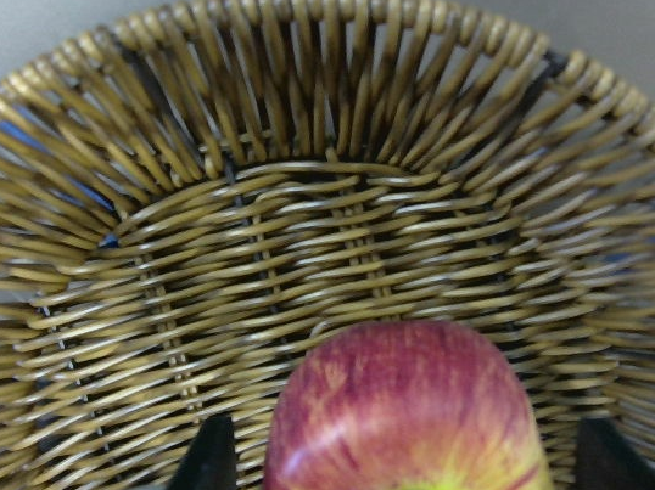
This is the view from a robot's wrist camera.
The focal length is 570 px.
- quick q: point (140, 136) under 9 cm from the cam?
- no
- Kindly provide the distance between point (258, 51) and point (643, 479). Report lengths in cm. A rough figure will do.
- 13 cm
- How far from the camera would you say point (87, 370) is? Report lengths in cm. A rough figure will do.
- About 19 cm from the camera.
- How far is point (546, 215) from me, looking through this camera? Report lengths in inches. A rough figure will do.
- Somewhere near 7 in.
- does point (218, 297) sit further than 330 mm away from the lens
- no
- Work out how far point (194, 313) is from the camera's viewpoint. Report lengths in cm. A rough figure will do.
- The camera is 18 cm from point (194, 313).
